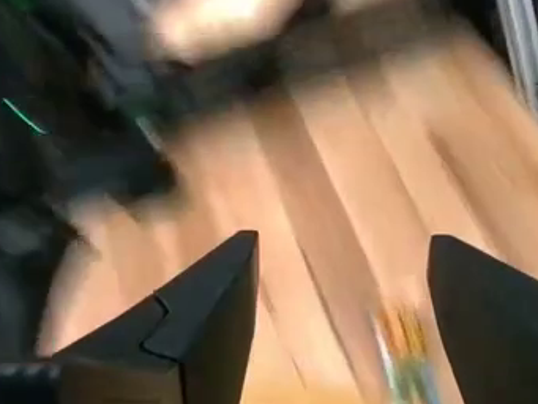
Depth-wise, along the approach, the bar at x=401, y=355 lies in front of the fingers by 0.186 m.
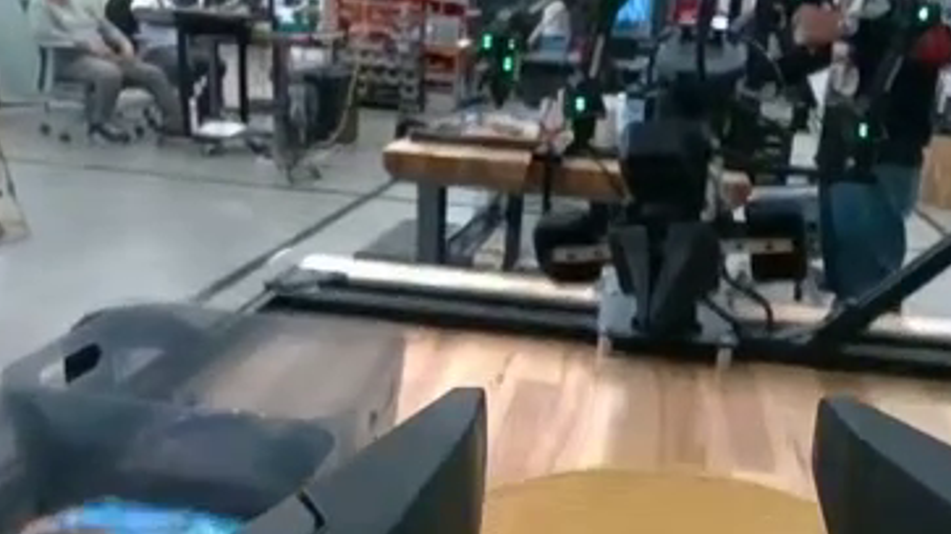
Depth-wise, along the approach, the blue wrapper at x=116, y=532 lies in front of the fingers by 0.227 m.
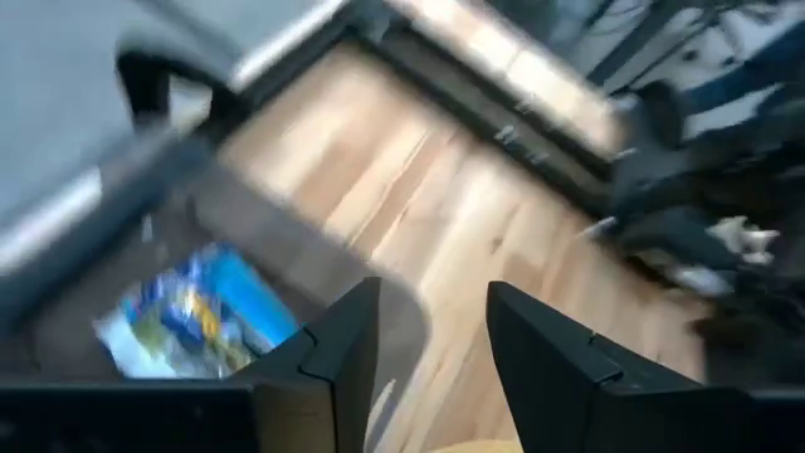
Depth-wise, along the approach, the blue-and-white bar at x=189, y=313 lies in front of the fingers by 0.099 m.
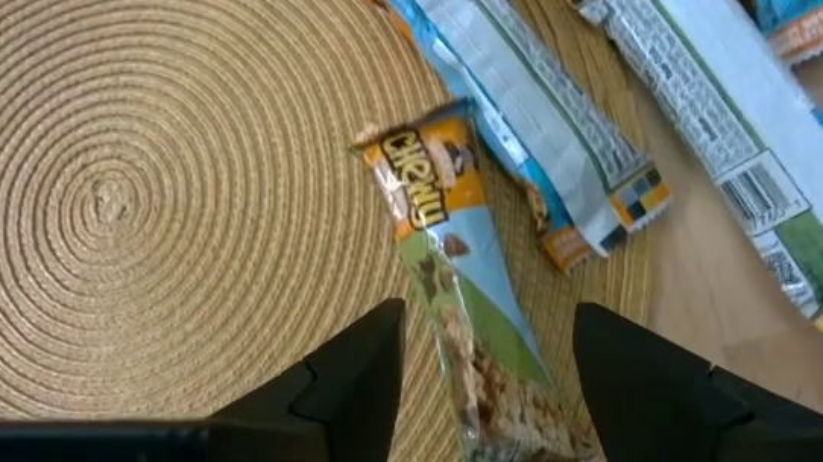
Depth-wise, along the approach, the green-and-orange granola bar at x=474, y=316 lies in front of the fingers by 0.028 m.
